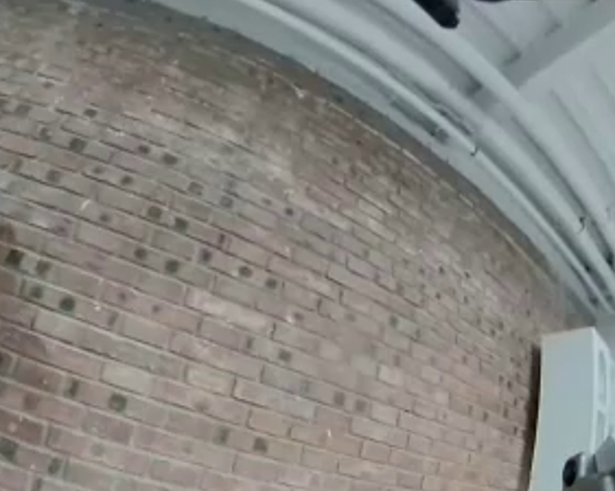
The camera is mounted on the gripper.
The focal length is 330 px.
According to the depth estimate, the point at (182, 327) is seventy centimetres from the camera.
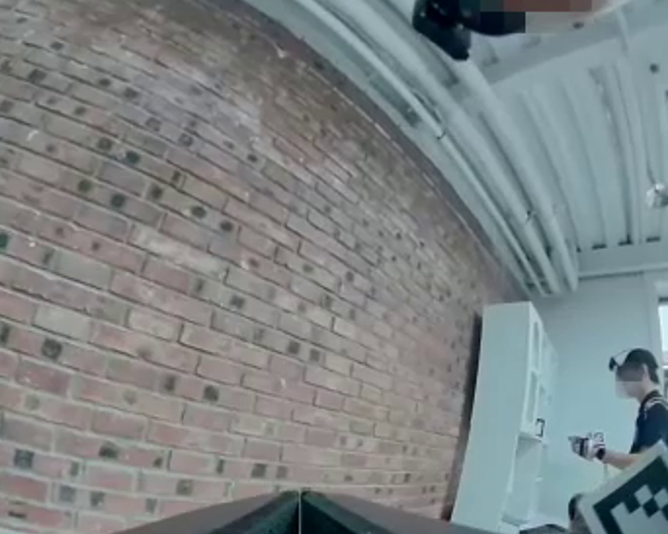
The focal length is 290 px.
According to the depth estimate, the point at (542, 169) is one hundred eighty-nine centimetres from the camera.
